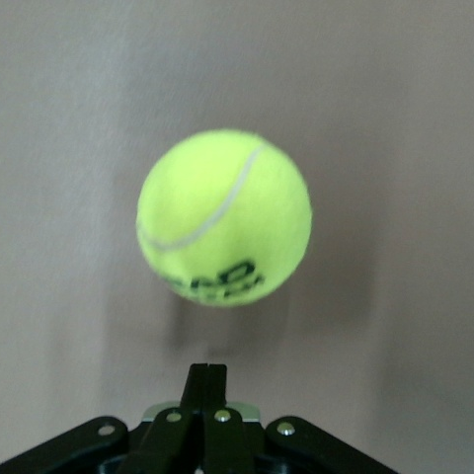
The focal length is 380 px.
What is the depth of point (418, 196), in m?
0.187
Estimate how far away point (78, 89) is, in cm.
16.6
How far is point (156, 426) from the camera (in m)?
0.114
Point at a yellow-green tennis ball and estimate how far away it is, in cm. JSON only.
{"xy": [224, 217], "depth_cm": 12.1}
